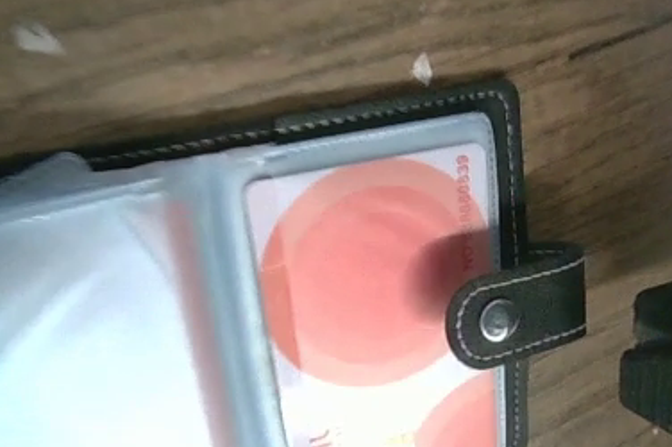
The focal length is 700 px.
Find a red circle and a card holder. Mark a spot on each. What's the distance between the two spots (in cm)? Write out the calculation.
Red circle: at (370, 253), depth: about 15.4 cm
Card holder: at (283, 204), depth: about 14.3 cm
Offset across the image: about 2.0 cm
Depth offset = 15.4 - 14.3 = 1.1 cm
Distance = sqrt(offset across the image^2 + depth offset^2) = sqrt(2.0^2 + 1.1^2) = 2.3 cm
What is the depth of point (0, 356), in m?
0.12
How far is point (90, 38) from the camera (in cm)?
12.7
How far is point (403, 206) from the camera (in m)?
0.15
